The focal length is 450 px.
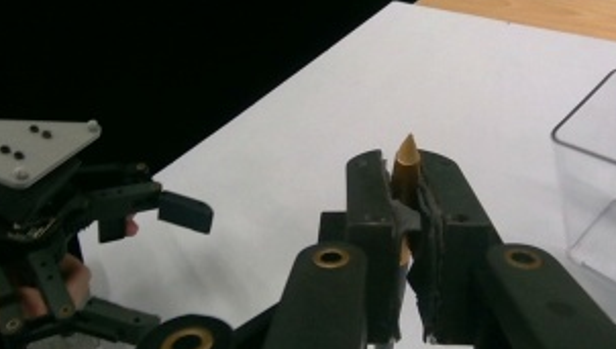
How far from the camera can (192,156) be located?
1.787 feet

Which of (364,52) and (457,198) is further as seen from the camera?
(364,52)

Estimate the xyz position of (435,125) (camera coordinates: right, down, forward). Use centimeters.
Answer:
(11.6, -4.5, 39.2)

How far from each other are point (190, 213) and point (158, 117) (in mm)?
750

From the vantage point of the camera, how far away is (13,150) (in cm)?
25.1

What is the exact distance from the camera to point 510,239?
0.282 metres

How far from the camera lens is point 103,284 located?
17.48 inches

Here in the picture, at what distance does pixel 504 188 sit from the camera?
1.023 feet

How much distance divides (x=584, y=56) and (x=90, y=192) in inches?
16.12

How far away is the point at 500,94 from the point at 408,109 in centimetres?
8.7

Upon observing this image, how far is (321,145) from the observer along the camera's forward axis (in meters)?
0.447

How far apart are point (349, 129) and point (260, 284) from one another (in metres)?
0.179

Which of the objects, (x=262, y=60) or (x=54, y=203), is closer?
(x=54, y=203)

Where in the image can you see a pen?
(406, 162)

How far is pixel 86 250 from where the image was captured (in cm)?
49.9

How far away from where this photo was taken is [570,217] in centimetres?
22.9

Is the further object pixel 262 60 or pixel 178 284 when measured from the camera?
pixel 262 60

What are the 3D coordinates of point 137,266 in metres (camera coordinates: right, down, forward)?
(-0.160, 0.087, 0.442)
